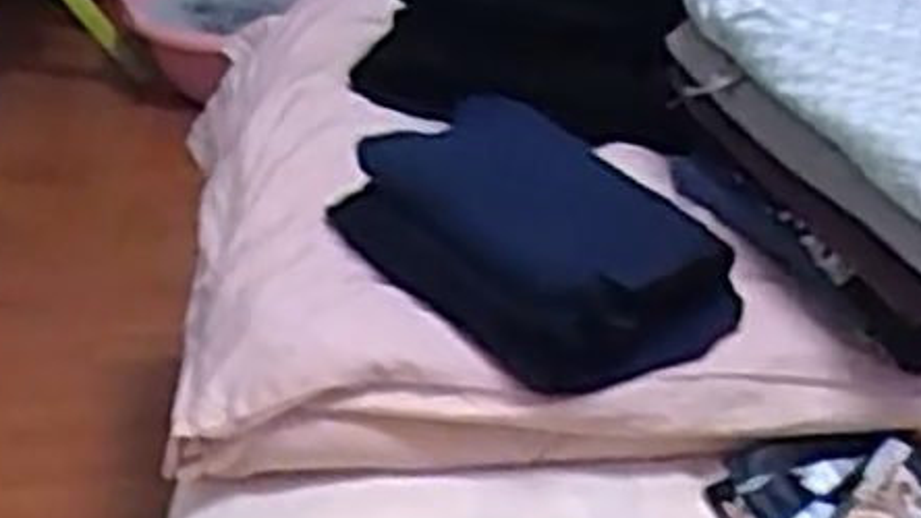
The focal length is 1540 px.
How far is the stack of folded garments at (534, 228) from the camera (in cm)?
103.9
